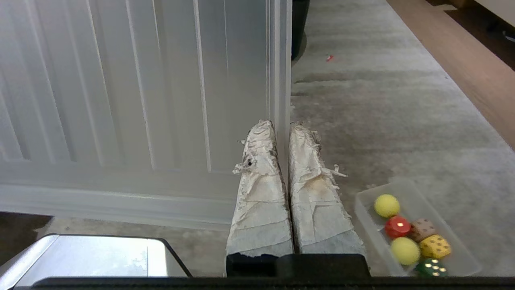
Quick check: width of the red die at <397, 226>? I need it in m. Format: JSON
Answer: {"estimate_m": 0.064}
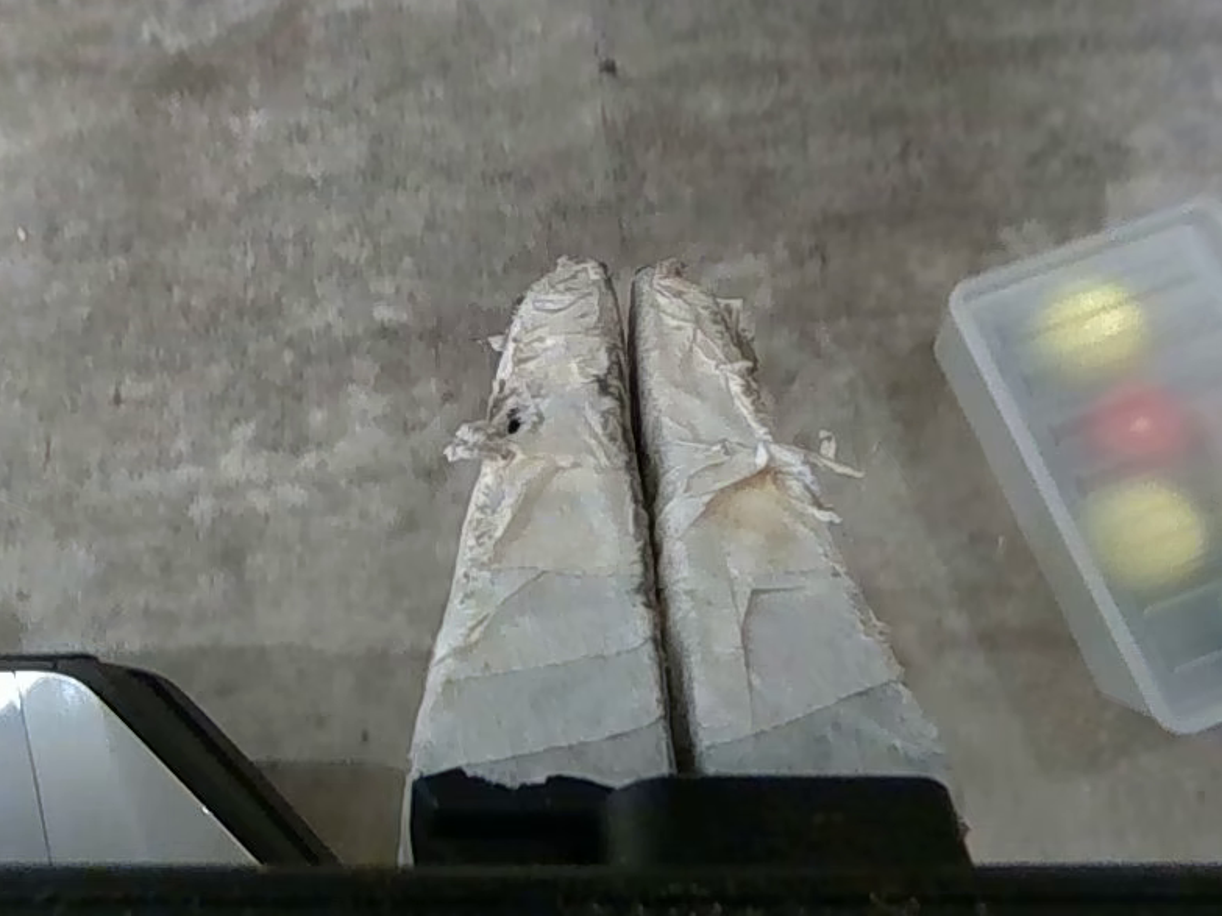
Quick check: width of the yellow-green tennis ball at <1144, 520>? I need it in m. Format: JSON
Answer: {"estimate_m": 0.065}
